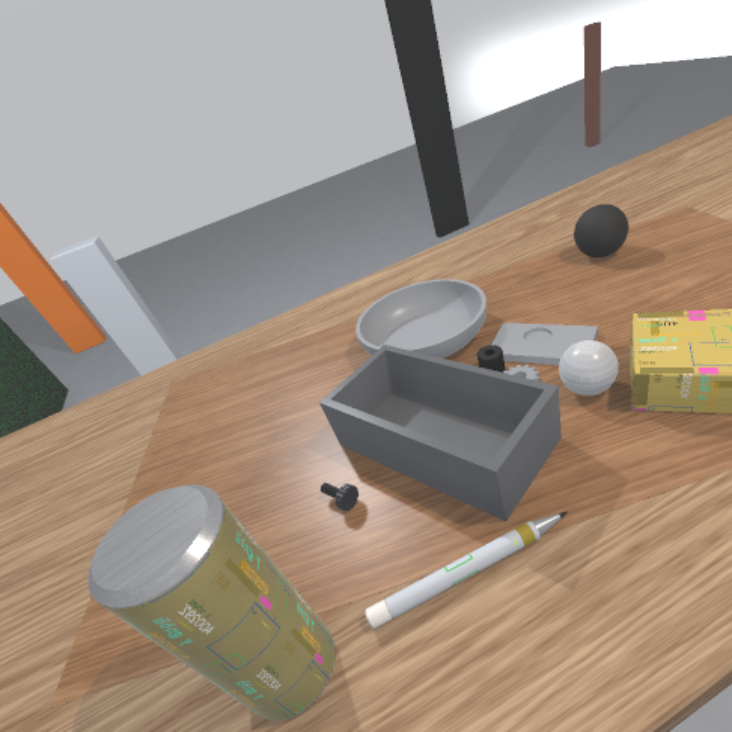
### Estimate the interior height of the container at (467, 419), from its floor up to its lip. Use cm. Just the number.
4.3

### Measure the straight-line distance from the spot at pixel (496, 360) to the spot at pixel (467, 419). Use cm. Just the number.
6.5

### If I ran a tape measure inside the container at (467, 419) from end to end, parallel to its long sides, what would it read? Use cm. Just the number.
14.8

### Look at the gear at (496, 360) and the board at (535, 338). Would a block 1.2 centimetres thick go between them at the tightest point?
Nope

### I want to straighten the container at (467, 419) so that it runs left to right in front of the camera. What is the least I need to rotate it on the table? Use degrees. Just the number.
43

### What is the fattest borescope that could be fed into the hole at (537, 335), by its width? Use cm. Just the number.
2.6

